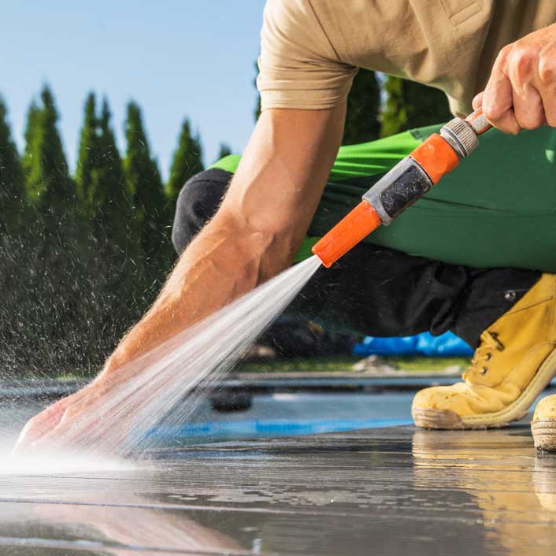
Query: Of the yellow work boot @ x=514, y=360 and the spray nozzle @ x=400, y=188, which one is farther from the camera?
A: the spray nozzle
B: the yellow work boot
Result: B: the yellow work boot
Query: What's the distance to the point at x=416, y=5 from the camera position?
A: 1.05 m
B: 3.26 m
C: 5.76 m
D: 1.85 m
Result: D: 1.85 m
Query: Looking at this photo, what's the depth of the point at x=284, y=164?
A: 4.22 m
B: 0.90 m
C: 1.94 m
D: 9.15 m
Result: C: 1.94 m
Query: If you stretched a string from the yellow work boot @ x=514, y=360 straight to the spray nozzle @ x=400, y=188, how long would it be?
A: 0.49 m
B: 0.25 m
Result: A: 0.49 m
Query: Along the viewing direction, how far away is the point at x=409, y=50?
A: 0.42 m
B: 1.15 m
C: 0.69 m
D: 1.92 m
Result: D: 1.92 m
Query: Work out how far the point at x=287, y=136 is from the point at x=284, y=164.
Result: 0.03 m
